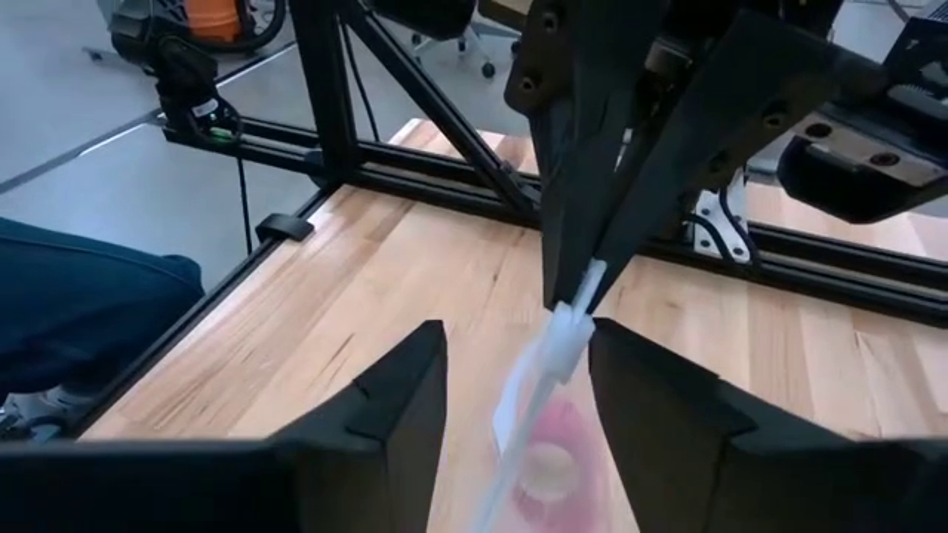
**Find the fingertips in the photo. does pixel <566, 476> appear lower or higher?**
Lower

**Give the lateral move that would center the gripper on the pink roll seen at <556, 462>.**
47 mm right

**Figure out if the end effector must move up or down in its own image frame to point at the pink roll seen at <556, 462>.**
Down

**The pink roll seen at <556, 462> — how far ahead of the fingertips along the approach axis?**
164 mm

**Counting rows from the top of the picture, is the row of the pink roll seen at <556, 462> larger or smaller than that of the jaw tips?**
Larger

